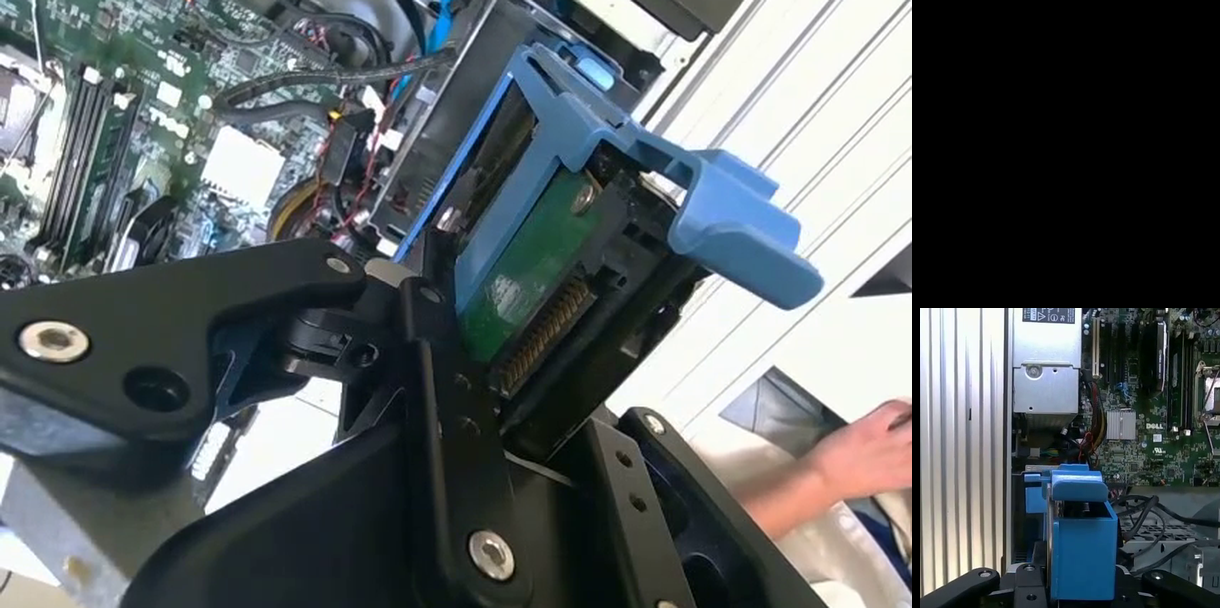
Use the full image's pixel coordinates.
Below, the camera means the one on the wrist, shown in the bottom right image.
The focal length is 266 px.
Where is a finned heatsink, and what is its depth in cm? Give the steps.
Location: (1121, 425)
Edge pixels: (1120, 410), (1120, 439)
Size in pixels = 439 - 410 = 29 px
Physical size ≈ 4.3 cm
Depth = focal length * physical size / size in pixels = 266 * 4.3 / 29 = 39.4 cm
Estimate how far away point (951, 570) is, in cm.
41.5
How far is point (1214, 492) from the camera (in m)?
0.423
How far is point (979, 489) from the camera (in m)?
0.416
